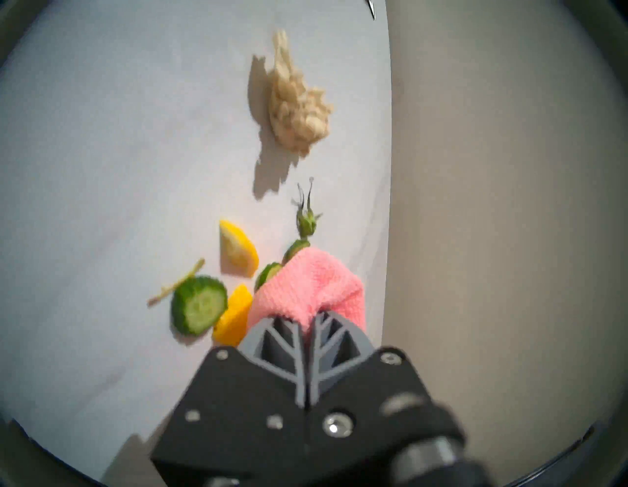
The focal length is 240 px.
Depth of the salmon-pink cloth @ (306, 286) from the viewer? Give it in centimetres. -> 11.3 cm.
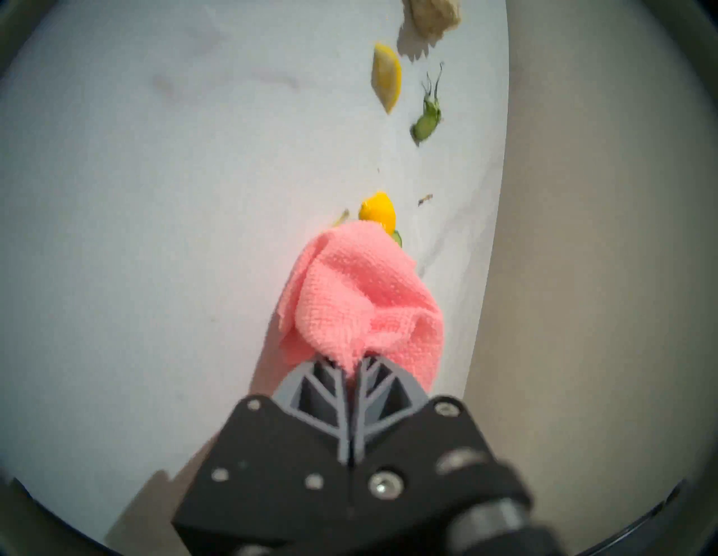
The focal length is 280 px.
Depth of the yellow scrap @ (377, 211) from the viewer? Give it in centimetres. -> 15.8 cm.
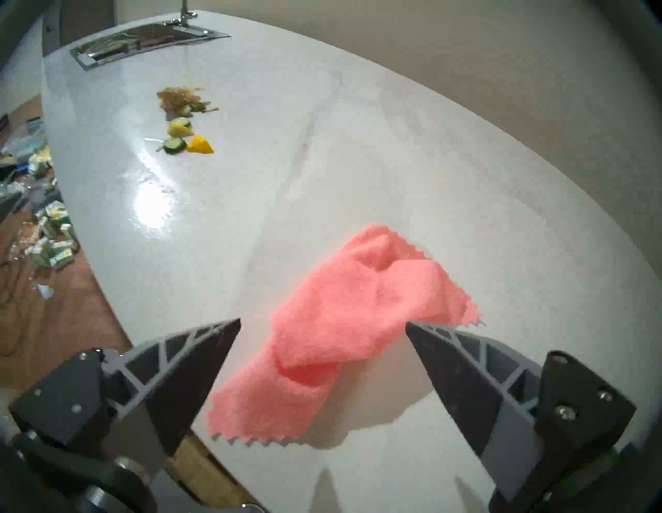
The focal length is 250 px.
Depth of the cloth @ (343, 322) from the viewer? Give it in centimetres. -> 16.8 cm.
